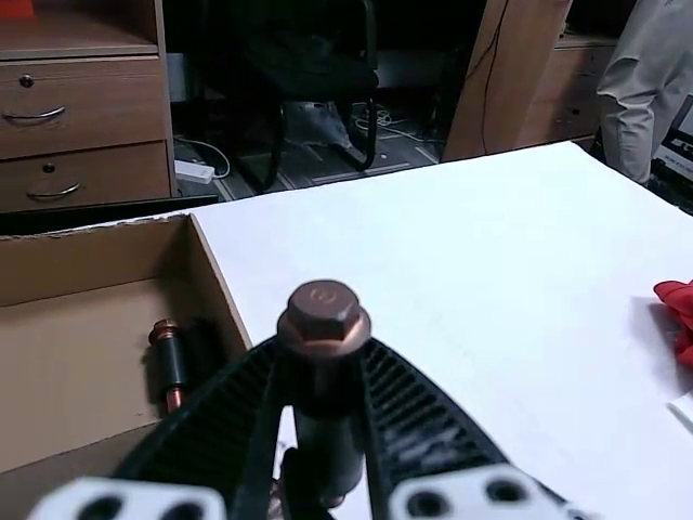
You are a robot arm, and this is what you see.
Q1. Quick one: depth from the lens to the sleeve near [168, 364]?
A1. approximately 28.0 centimetres

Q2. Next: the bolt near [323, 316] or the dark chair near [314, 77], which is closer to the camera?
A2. the bolt

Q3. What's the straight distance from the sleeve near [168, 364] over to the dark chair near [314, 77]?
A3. approximately 147.8 centimetres

